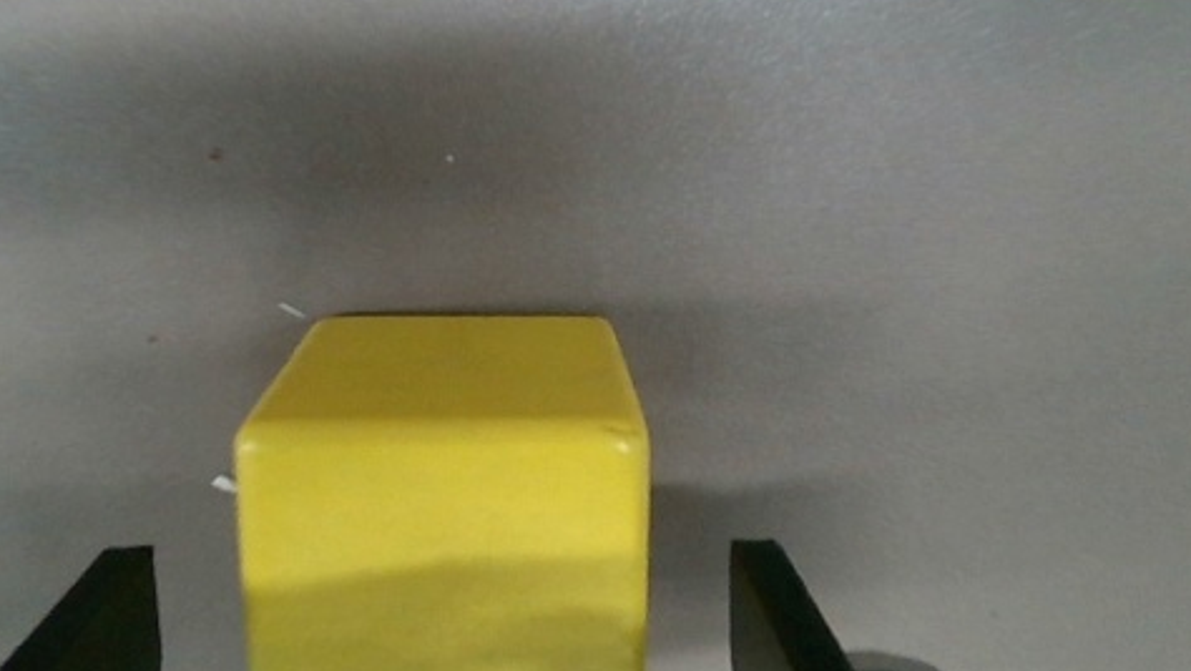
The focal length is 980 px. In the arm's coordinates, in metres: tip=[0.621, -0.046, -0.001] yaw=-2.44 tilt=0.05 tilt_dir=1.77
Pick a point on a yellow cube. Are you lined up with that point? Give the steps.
Yellow cube: pixel (448, 544)
Going straight down, the gripper lands at: (444, 561)
Offset right in the image ≈ 0.004 m
Offset up in the image ≈ 0.025 m
Image right, in the arm's axes = (cos(yaw), sin(yaw)) = (cos(-2.44), sin(-2.44)) = (-0.764, -0.645)
Image up, in the arm's axes = (-sin(yaw), cos(yaw)) = (0.645, -0.764)
Move = offset right × image right + offset up × image up = 0.004 × (-0.764, -0.645) + 0.025 × (0.645, -0.764) = (0.013, -0.022) m
Target = tip + move = (0.621, -0.046) + (0.013, -0.022) = (0.634, -0.068) m
Distance to move = √(0.013² + (-0.022)²) = 0.026 m
Lined up (within 0.02 m)? 0.026 ≥ 0.02, so no
